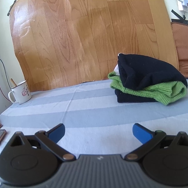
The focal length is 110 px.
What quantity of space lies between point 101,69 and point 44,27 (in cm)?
33.1

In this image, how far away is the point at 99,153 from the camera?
0.470ft

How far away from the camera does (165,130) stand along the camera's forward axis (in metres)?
0.145

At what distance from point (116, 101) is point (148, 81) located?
92 millimetres

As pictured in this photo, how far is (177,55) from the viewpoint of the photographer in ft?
1.163

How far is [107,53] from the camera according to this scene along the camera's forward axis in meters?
0.423

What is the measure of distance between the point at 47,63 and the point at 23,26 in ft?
0.854

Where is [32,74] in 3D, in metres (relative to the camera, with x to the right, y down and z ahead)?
(-0.328, -0.109, 0.496)

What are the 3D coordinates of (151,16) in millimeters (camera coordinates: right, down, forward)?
(234, -335, 321)

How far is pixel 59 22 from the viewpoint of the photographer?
37.0 centimetres

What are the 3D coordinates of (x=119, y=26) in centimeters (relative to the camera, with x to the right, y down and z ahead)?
(9.7, -27.6, 36.8)

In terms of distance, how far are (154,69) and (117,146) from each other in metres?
0.215

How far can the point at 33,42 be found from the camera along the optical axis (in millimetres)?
414

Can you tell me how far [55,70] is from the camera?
1.565 ft

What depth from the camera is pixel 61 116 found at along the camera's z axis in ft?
0.843

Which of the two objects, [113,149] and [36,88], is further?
[36,88]

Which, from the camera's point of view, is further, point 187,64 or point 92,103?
point 187,64

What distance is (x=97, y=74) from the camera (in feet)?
1.515

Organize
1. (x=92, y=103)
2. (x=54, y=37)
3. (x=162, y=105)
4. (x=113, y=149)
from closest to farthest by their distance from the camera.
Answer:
(x=113, y=149), (x=162, y=105), (x=92, y=103), (x=54, y=37)

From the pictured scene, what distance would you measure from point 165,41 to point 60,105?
1.612ft

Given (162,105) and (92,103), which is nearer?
(162,105)

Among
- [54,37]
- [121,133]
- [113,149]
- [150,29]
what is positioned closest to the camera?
[113,149]

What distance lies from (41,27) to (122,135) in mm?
518
